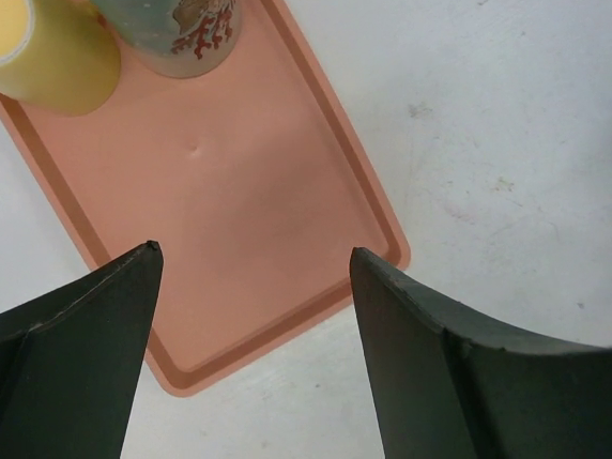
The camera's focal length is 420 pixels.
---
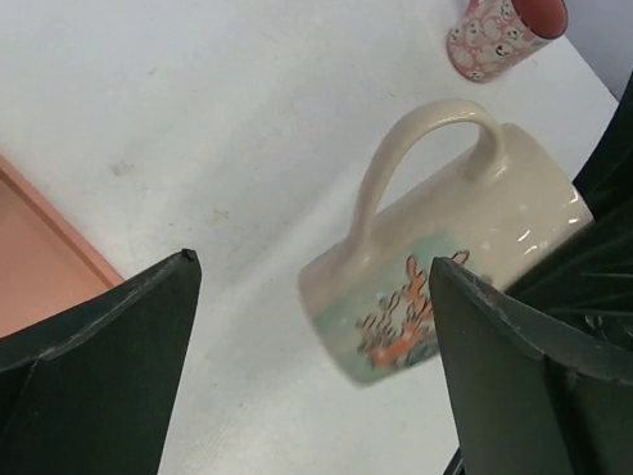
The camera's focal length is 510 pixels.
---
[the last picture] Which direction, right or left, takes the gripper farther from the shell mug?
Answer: left
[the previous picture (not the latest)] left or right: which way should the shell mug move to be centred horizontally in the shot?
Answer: right
